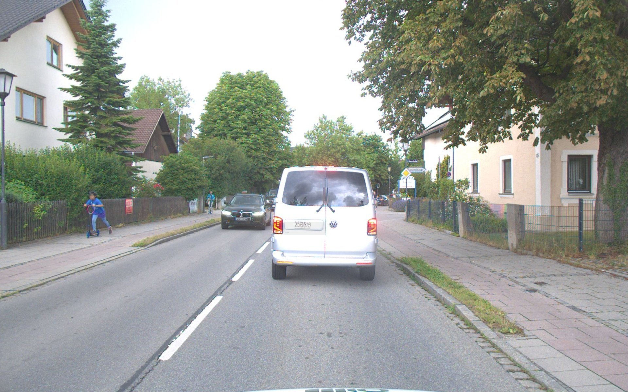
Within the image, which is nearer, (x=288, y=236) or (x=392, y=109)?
(x=288, y=236)

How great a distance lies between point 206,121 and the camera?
56981 mm

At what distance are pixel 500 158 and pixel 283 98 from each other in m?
41.2

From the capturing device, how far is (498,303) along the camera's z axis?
6959 millimetres

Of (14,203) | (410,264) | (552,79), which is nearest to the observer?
(410,264)

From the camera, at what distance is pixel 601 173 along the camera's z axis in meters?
11.7

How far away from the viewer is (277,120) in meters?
60.5

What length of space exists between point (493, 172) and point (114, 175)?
1629 centimetres

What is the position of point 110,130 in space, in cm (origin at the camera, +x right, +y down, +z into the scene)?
(-897, -256, 2271)

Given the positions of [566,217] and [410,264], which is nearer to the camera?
[410,264]

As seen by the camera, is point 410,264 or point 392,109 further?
point 392,109

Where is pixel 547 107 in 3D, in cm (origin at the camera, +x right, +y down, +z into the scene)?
(409, -146, 946)

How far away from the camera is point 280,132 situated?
59980mm

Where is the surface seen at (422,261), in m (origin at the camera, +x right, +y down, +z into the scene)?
(2.07, 1.32, 10.64)

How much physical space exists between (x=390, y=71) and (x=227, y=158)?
31.3 metres

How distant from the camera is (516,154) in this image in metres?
21.3

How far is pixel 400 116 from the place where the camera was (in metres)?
12.2

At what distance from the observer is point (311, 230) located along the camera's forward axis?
28.7 feet

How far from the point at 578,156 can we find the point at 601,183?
858cm

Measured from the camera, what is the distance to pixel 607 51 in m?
8.59

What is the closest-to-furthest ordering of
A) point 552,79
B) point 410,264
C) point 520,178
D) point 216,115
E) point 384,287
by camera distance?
point 384,287, point 410,264, point 552,79, point 520,178, point 216,115

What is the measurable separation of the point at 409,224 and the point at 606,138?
13.4 meters

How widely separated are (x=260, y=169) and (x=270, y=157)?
5.54ft
